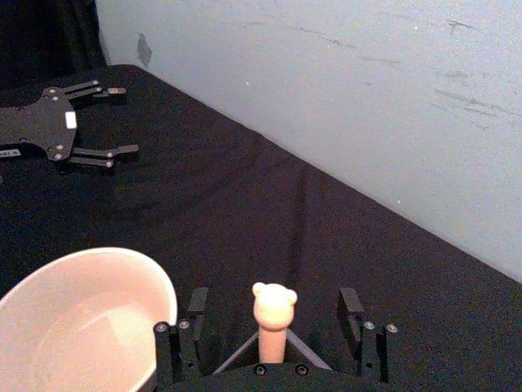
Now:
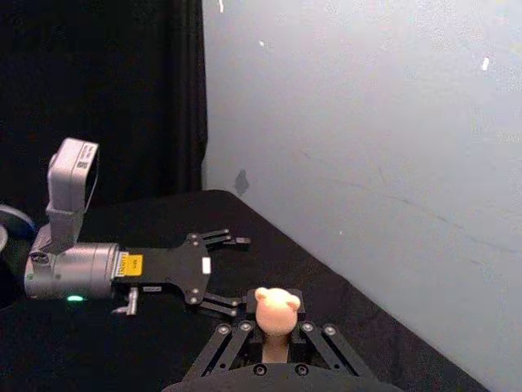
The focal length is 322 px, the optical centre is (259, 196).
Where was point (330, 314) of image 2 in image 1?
[240, 165]
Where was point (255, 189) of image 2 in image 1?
[158, 54]
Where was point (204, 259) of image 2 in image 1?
[67, 113]
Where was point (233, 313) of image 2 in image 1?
[109, 164]
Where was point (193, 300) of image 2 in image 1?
[58, 156]
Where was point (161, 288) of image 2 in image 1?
[19, 151]
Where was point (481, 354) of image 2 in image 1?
[375, 174]
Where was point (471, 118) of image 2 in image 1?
out of view
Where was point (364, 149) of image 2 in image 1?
out of view
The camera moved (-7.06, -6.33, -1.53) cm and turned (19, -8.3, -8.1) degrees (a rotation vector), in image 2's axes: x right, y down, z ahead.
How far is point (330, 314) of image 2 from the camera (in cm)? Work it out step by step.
In image 1: (240, 165)
Lens distortion: small
Corrected for the turn = (240, 165) rotated by (-19, 8.3, 8.1) degrees = (284, 274)
Shift in x = 284 − 330 = -46 px
Pixels from centre = 284 − 259 = 25 px
Depth = (focal length × move right − pixels from centre × move ahead) ÷ shift = (322 × (-7.06) − 25 × (-1.53)) ÷ (-46) = (-2273.32 − (-38.25)) ÷ (-46) = -2235.07 ÷ (-46) = 48.6 cm
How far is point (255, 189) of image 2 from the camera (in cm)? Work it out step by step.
In image 1: (158, 54)
Lens distortion: small
Corrected for the turn = (158, 54) rotated by (-19, 8.3, 8.1) degrees = (225, 163)
Shift in x = 225 − 255 = -30 px
Pixels from centre = 225 − 259 = -34 px
Depth = (focal length × move right − pixels from centre × move ahead) ÷ shift = (322 × (-7.06) − (-34) × (-1.53)) ÷ (-30) = (-2273.32 − 52.02) ÷ (-30) = -2325.34 ÷ (-30) = 77.5 cm
